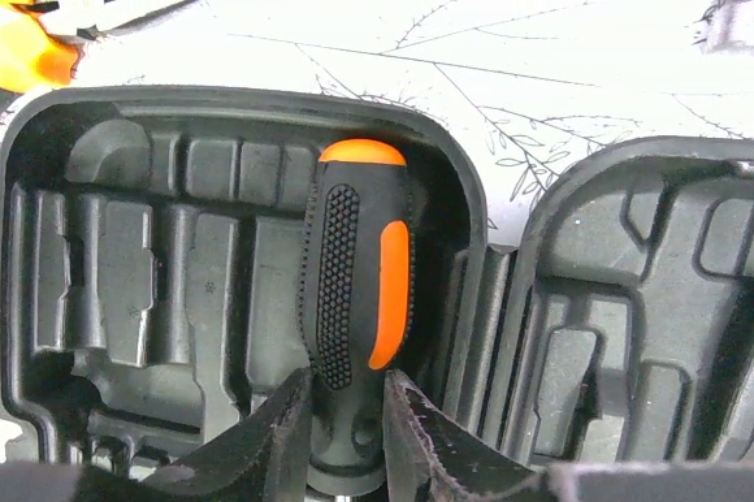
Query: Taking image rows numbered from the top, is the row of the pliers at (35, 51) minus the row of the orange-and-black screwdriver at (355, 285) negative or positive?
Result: negative
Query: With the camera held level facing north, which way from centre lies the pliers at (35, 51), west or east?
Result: west
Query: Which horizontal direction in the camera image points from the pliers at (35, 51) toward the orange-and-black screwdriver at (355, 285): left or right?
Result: right
